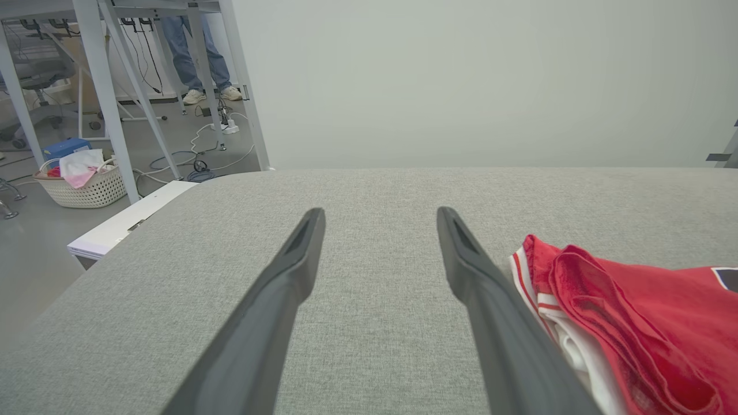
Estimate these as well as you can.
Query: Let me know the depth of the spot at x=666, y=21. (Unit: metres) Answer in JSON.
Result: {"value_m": 0.523}
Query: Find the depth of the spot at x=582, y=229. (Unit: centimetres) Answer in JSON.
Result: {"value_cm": 30.1}
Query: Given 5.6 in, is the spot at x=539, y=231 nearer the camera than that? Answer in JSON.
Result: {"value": false}
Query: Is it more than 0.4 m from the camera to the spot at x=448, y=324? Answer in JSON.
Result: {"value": false}
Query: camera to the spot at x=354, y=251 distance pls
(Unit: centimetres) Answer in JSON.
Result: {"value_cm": 29.0}
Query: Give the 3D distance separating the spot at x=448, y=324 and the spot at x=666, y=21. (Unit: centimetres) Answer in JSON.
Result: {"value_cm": 76.2}
